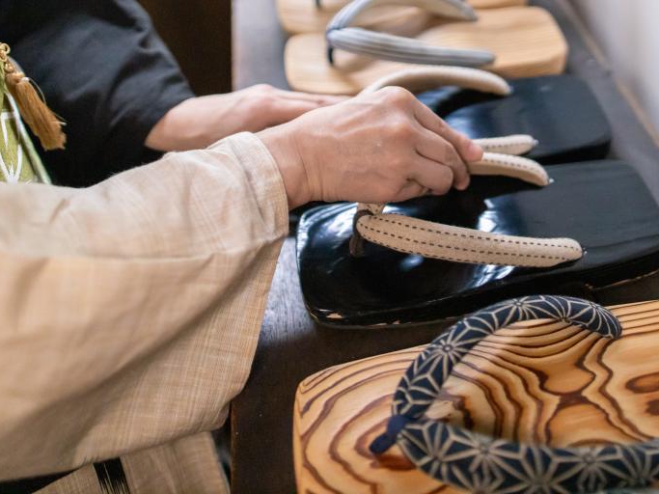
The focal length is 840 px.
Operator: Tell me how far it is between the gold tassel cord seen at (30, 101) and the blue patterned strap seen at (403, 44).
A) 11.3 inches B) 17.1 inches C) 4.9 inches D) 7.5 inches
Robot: A
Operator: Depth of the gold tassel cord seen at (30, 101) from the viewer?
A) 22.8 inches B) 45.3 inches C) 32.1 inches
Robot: A
